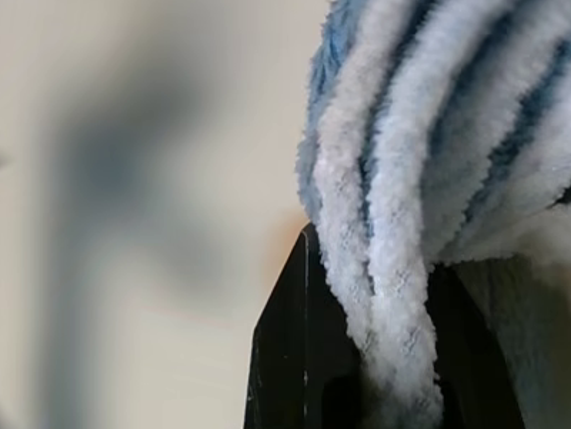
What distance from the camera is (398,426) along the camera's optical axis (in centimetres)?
7.9

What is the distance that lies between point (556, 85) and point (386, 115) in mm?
29

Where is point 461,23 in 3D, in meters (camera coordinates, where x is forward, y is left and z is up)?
(0.082, -0.027, 0.029)

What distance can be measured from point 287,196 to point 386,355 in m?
0.152

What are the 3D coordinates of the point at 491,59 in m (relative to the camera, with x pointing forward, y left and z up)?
(0.087, -0.033, 0.025)

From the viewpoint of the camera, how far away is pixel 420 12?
0.282 ft

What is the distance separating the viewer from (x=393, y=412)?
7.9 centimetres

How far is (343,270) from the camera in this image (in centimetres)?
8.6

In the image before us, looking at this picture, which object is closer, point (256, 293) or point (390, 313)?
point (390, 313)

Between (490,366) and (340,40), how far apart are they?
5.6 centimetres

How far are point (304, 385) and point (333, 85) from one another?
4.6 centimetres

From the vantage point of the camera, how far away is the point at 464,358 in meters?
0.082

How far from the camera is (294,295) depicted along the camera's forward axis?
9.5 cm

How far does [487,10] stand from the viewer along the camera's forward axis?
8.2cm

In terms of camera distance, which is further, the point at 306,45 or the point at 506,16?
the point at 306,45

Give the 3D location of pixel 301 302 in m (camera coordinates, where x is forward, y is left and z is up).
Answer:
(0.094, -0.003, -0.014)

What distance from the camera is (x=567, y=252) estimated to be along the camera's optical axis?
101 millimetres

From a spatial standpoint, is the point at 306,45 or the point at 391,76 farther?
the point at 306,45

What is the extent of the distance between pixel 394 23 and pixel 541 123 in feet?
0.097

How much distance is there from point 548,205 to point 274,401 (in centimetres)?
5.8

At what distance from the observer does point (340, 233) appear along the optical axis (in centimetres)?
8.6
